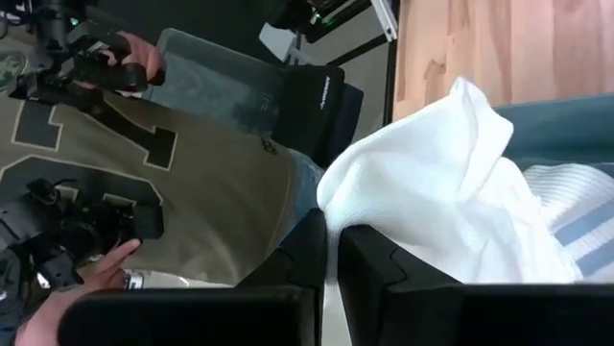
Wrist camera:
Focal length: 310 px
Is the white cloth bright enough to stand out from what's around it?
Yes, it's brightly lit and stands out clearly against the darker things nearby.
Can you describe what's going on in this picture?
A black gripper is pinching a white cloth beside a light wooden surface, with a blue-green container holding more fabric, some of it striped, at the right. On the left, a person in an olive-brown top with dark lettering is holding black devices in both hands. Behind them are a clear plastic bin and some dark equipment.
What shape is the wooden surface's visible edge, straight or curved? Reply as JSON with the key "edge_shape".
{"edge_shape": "straight"}
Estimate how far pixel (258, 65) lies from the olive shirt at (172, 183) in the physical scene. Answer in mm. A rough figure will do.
863 millimeters
